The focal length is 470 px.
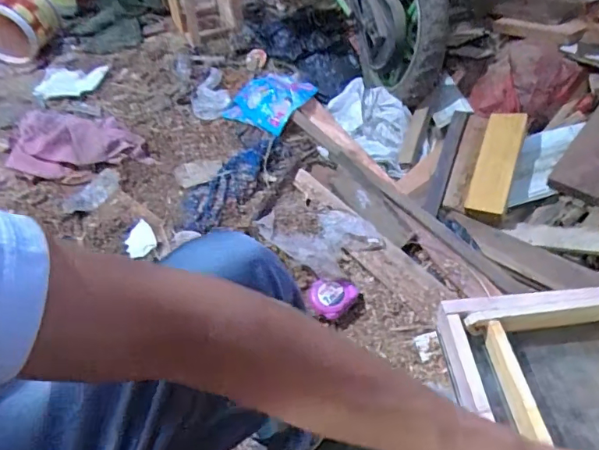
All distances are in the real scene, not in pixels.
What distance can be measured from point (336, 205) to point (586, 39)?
27.41 inches

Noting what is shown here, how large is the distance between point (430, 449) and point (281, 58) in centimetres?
127.4

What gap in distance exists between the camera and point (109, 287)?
0.791ft

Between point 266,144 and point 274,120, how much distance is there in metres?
0.090

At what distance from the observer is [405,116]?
1.177 m

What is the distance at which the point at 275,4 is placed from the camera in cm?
161.0

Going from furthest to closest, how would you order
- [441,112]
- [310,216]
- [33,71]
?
[33,71], [441,112], [310,216]

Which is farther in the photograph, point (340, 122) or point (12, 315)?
point (340, 122)

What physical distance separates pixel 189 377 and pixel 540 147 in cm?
102.0

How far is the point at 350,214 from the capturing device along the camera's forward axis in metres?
0.979

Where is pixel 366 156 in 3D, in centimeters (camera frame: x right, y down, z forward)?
(16.4, -16.6, 112.9)

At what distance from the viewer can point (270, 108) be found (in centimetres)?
120.3

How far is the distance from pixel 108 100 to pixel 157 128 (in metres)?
0.182

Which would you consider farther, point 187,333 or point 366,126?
point 366,126

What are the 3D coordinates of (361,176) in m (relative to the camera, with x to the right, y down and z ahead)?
(0.139, -0.107, 1.041)

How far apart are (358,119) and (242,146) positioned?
29.9 centimetres

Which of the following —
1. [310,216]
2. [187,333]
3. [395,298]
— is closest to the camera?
[187,333]

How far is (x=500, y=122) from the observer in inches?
39.67

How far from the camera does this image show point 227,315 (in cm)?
26.5

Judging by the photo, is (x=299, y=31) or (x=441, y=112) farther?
(x=299, y=31)

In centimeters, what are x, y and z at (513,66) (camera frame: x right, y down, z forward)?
(51.0, -37.8, 109.3)

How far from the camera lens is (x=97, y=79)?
133.3 centimetres

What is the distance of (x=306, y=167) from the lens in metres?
1.104
